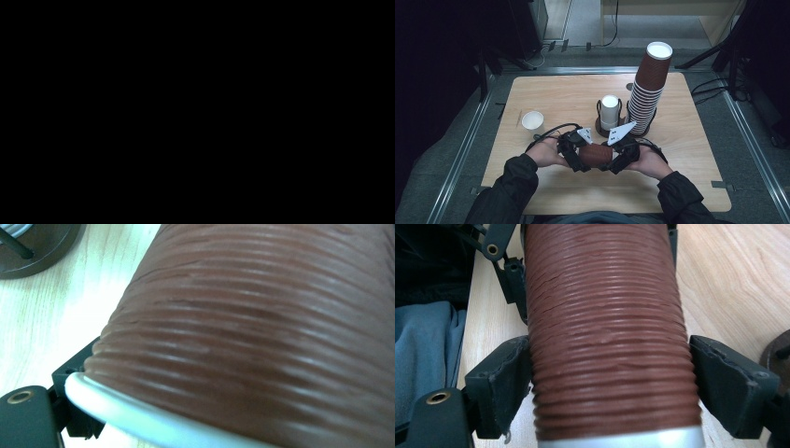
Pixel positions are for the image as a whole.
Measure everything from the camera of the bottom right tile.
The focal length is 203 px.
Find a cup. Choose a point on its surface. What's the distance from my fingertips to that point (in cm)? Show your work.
Where the fingertips would meet: pixel (607, 347), depth ≈ 11.2 cm
Cup: pixel (609, 317), depth ≈ 5.9 cm
Forward = object depth − fingertip depth = 5.9 − 11.2 = -5.3 cm
Right of the fingertips ≈ -0.4 cm
Down from the fingertips ≈ -1.2 cm
Total distance = √(forward² + right² + down²) = √((-5.3)² + (-0.4)² + (-1.2)²) = 5.4 cm
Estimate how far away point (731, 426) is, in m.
0.068
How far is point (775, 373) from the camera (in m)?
0.154
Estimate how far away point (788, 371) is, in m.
0.152
